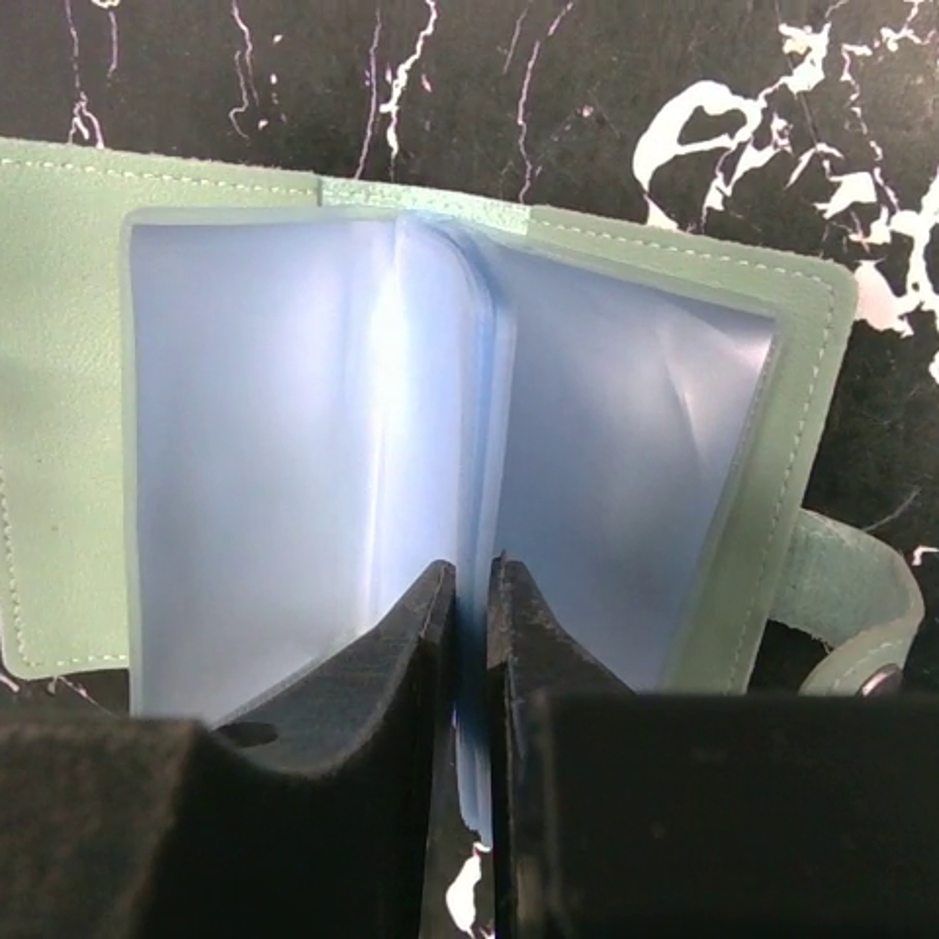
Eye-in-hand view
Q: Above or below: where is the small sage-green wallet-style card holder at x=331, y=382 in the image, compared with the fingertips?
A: above
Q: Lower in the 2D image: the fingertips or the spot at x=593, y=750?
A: the spot at x=593, y=750
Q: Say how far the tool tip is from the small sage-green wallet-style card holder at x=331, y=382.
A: 4.5 centimetres
